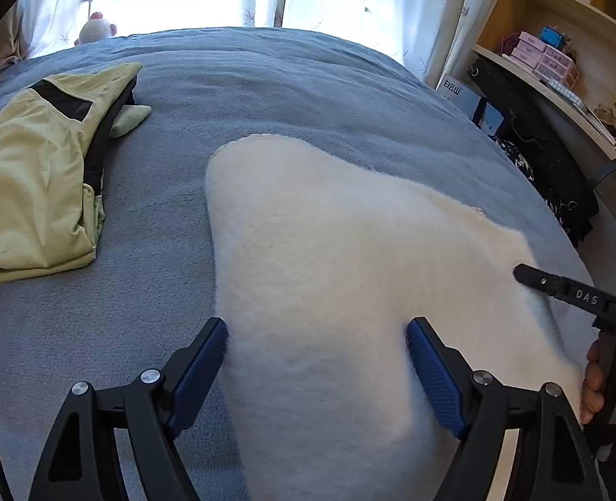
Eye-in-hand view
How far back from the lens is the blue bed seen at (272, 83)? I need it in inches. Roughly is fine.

about 15 inches

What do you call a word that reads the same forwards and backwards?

It's called a palindrome, like the word 'level'.

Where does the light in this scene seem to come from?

Bright daylight through the curtained window.

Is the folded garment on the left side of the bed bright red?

No, it's yellow-green with black parts.

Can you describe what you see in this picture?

My gripper is over a cream fluffy item on a bed with a blue-grey cover, with a folded yellow-green cloth item to the left and a shelf holding small things at the upper right.

